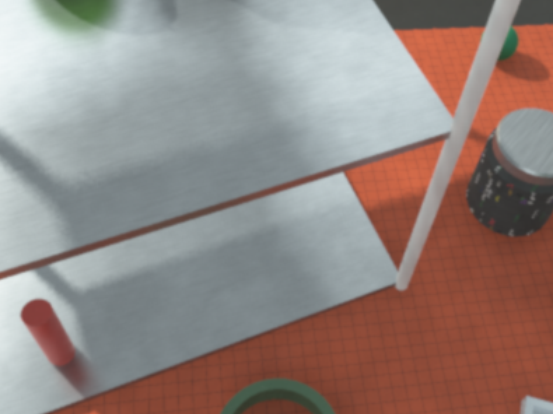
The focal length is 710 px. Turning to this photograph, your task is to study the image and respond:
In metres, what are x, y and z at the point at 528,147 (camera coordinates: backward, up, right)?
(-0.568, 0.049, 0.206)

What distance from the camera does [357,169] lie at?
0.670 metres

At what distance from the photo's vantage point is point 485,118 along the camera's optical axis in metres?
0.710

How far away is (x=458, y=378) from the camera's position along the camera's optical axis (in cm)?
55.8

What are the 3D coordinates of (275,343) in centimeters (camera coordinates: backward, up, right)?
(-57.2, -11.0, -0.1)

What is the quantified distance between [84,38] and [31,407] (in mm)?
272

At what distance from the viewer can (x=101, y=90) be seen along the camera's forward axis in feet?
1.434

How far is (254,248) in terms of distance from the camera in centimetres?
61.1

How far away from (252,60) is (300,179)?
0.096 metres

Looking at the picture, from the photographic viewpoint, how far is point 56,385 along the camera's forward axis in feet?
1.778

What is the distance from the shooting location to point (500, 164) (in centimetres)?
57.7

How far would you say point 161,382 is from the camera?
0.552 m

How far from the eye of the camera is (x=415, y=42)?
2.515ft

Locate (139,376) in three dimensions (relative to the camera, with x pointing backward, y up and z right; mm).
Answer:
(-546, -130, -104)
